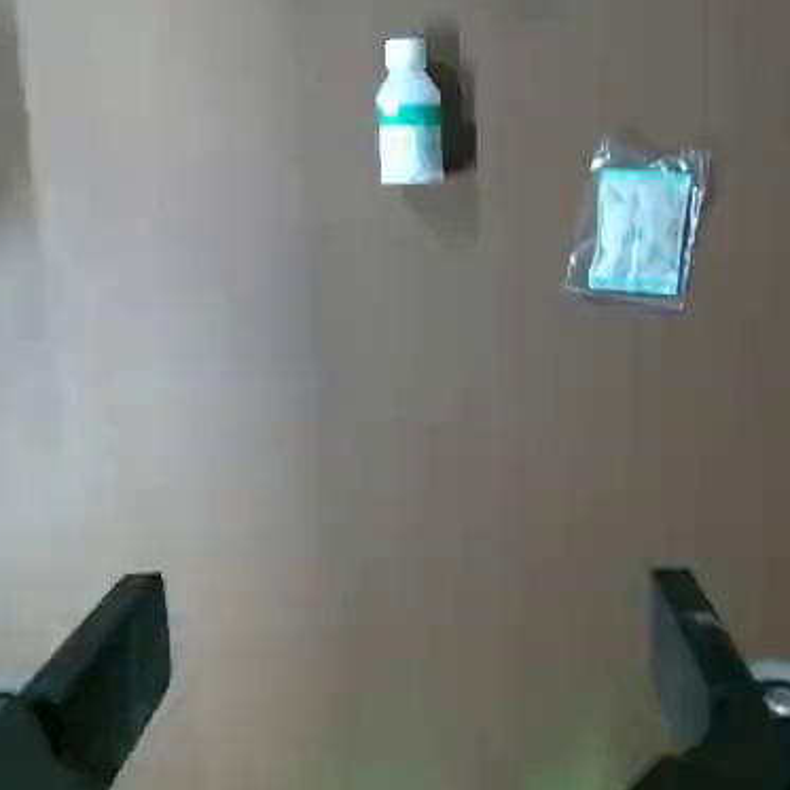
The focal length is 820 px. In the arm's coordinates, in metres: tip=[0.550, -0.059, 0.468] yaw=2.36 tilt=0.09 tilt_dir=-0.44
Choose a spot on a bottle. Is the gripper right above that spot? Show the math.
Bottle: pixel (407, 96)
Spot straight below the gripper: (502, 272)
Offset right in the picture ≈ -0.063 m
Offset up in the picture ≈ 0.126 m
Picture right, in the arm's axes = (cos(yaw), sin(yaw)) = (cos(2.36), sin(2.36)) = (-0.710, 0.704)
Picture up, in the arm's axes = (-sin(yaw), cos(yaw)) = (-0.704, -0.710)
Move = offset right · picture right + offset up · picture up = -0.063 · (-0.710, 0.704) + 0.126 · (-0.704, -0.710) = (-0.044, -0.134) m
New position = tip + move = (0.550, -0.059) + (-0.044, -0.134) = (0.506, -0.193) m
Distance to move = √((-0.044)² + (-0.134)²) = 0.141 m
Lined up (within 0.02 m)? 0.141 ≥ 0.02, so no
